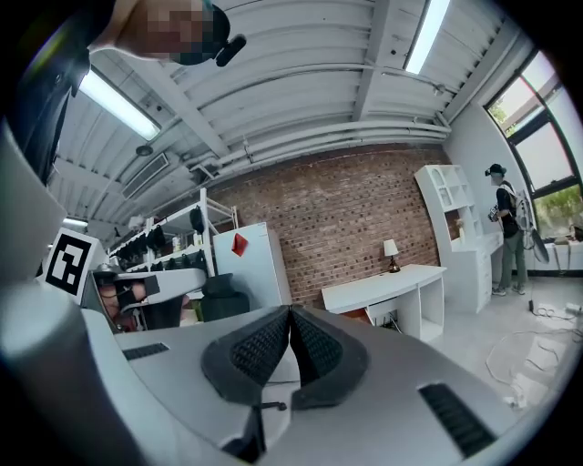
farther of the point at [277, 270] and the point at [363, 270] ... The point at [363, 270]
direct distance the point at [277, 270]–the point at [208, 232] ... 72 centimetres
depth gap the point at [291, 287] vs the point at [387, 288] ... 61 centimetres
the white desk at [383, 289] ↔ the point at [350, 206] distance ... 108 centimetres
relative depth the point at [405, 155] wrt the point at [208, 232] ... 57 centimetres
